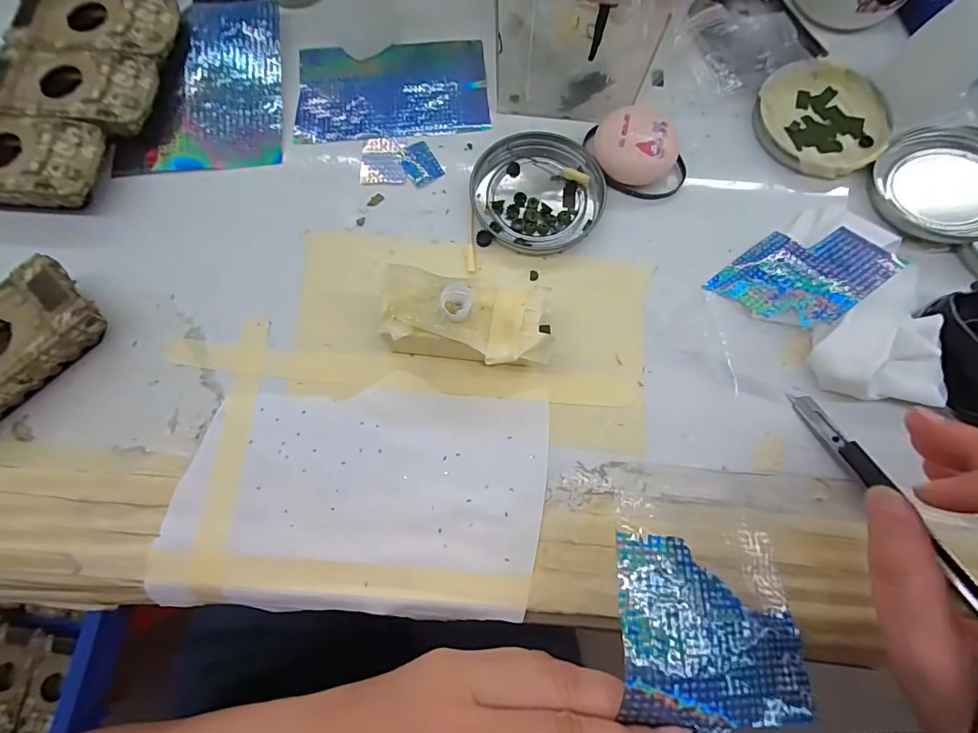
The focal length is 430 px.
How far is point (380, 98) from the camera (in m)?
0.29
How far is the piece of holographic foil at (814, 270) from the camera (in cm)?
24.3
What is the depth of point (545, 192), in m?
0.26
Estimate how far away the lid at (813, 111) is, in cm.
27.3
